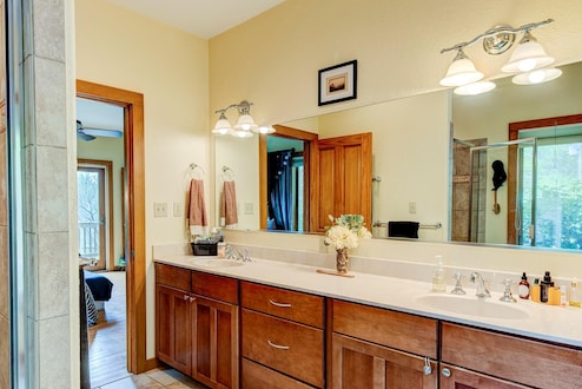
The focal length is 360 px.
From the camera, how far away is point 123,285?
222 inches

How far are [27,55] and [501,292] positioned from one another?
6.80 ft

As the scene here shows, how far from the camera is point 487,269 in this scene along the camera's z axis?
1.83m

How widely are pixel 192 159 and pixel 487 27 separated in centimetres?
223

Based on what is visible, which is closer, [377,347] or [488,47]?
[377,347]

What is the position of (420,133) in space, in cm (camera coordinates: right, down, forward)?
(72, -34, 211)

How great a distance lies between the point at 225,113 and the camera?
3.15m

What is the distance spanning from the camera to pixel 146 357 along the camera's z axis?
270cm

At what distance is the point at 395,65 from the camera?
2.18 m

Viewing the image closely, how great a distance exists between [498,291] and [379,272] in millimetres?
616

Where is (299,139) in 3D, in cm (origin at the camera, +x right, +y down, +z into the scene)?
(6, -39, 268)

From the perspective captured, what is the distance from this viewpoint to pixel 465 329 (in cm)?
135

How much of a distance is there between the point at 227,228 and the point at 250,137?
2.64ft

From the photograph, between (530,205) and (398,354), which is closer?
(398,354)

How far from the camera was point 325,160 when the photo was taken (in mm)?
2518

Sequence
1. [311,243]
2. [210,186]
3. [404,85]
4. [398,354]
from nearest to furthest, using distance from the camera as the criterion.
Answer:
1. [398,354]
2. [404,85]
3. [311,243]
4. [210,186]

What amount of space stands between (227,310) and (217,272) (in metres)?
0.24

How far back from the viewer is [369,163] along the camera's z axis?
7.54 feet

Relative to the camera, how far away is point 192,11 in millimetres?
2800

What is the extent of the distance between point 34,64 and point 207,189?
7.34ft

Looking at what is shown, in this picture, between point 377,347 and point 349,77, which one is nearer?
point 377,347

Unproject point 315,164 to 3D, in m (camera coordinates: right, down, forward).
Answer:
(0.16, -0.21, 2.59)

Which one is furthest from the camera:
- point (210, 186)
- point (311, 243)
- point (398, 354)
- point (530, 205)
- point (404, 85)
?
point (210, 186)
